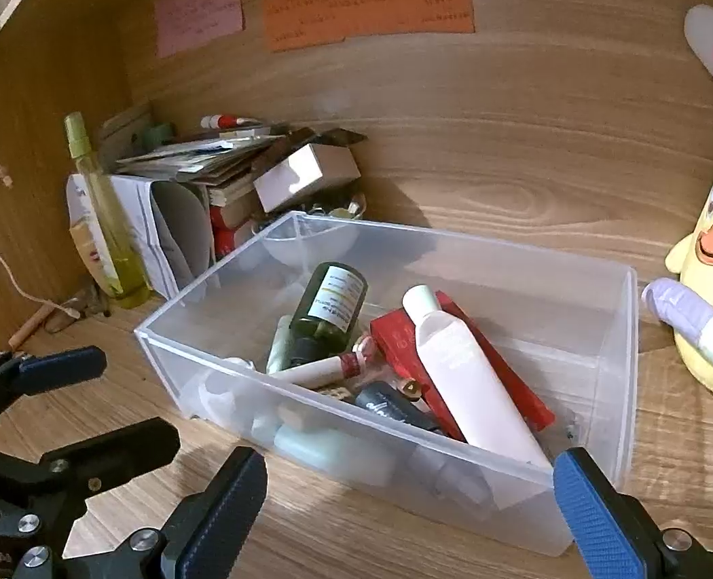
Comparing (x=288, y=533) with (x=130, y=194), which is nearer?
(x=288, y=533)

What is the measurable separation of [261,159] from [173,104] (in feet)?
0.784

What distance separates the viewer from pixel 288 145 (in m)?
0.353

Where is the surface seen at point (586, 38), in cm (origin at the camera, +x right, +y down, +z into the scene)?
(16.4, -20.0, 24.3)

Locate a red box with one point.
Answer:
(503,379)

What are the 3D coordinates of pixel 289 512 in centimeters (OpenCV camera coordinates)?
(-3.8, 11.5, 19.7)

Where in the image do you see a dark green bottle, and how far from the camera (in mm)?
(328,307), 267 mm

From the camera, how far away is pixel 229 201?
369mm

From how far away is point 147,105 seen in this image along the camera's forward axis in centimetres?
48.1

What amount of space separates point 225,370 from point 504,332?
193 mm

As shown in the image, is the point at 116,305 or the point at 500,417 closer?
the point at 500,417

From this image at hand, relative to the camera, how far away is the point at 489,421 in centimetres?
18.5

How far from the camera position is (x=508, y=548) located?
16.0 cm

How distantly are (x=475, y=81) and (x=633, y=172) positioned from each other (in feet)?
0.487

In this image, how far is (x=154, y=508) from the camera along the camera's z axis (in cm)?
20.5

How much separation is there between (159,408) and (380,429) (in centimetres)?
20.6

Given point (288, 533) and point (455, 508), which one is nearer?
point (455, 508)

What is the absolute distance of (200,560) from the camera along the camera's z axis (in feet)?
0.205

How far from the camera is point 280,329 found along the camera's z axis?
0.298m

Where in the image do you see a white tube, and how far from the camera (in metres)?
(468, 379), 0.206 metres
